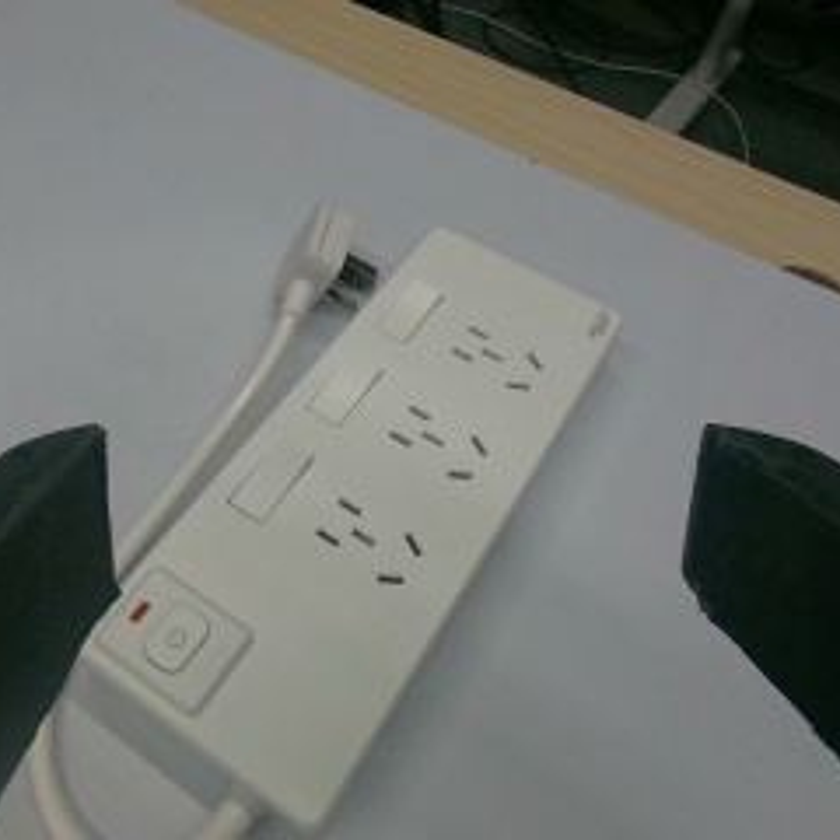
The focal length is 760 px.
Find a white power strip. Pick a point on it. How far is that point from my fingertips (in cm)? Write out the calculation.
Where the fingertips would meet: pixel (387, 463), depth ≈ 11.2 cm
White power strip: pixel (271, 628), depth ≈ 22.0 cm
Ahead = object depth - fingertip depth = 22.0 - 11.2 = 10.8 cm
Right of the fingertips ≈ -2.5 cm
Down from the fingertips ≈ 5.4 cm
Total distance = √(ahead² + right² + down²) = √(10.8² + (-2.5)² + 5.4²) = 12.3 cm
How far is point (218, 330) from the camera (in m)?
0.311
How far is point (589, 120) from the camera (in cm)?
43.0
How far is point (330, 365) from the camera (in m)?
0.273
